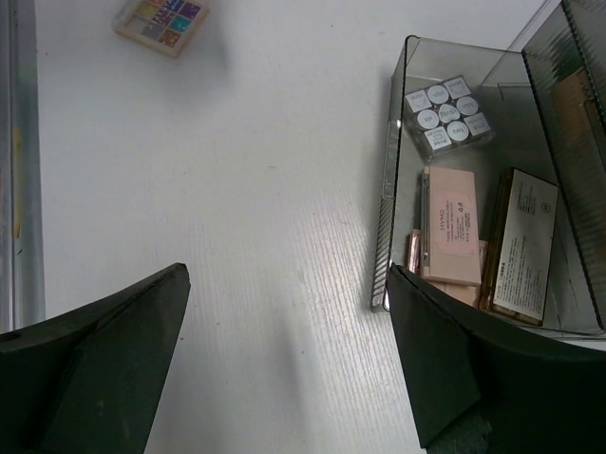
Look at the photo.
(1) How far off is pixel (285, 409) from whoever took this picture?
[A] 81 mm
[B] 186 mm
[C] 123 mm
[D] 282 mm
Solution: D
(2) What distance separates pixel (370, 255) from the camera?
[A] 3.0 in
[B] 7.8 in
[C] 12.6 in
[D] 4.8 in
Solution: C
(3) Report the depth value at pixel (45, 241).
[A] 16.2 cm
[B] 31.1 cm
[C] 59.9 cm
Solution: B
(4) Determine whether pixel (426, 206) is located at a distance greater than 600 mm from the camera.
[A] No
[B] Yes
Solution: A
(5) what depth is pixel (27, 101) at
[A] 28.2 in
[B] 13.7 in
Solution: B
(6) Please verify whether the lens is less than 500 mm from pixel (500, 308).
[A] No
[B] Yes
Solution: B
